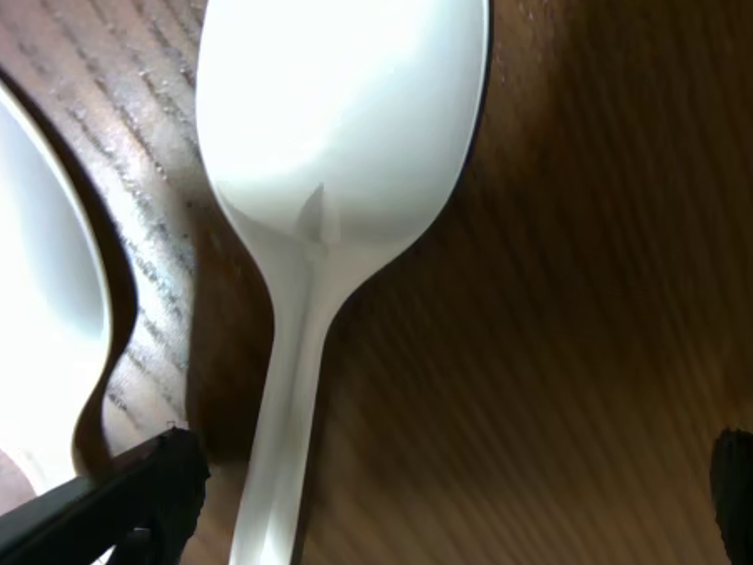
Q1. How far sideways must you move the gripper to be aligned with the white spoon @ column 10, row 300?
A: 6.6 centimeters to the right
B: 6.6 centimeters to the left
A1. B

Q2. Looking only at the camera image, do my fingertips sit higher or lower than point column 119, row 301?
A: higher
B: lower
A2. B

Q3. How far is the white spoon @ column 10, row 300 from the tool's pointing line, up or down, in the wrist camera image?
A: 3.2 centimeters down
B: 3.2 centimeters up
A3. B

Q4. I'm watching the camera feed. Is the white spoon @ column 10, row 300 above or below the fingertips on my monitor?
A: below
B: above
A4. B

